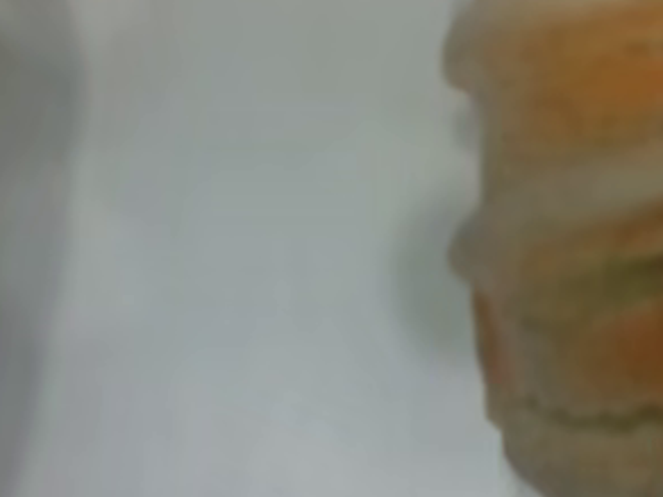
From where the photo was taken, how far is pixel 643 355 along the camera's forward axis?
0.364ft

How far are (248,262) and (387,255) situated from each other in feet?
0.072

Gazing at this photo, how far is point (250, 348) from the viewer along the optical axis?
0.218m

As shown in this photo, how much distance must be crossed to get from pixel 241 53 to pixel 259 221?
2.7 cm

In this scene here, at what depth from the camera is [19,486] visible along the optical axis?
219 mm

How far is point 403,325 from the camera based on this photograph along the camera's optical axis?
21.8 centimetres

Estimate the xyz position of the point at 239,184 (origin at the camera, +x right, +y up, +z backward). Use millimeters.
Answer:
(-15, 10, -219)

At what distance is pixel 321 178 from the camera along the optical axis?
218mm

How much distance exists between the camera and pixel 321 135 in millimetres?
218

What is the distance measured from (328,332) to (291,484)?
2.4 centimetres

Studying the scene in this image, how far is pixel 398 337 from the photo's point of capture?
0.218 metres

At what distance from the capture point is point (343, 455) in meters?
0.218

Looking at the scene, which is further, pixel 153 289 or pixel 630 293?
pixel 153 289

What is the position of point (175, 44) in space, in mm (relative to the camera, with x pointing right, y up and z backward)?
(-25, 33, -219)

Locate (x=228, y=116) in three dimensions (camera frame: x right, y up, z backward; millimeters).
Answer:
(-16, 21, -219)

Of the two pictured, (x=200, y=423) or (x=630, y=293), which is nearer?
(x=630, y=293)

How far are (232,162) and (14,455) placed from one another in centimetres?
5.7

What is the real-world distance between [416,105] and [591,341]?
0.110m

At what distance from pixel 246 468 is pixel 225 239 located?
0.119ft

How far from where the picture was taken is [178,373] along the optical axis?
0.717 feet
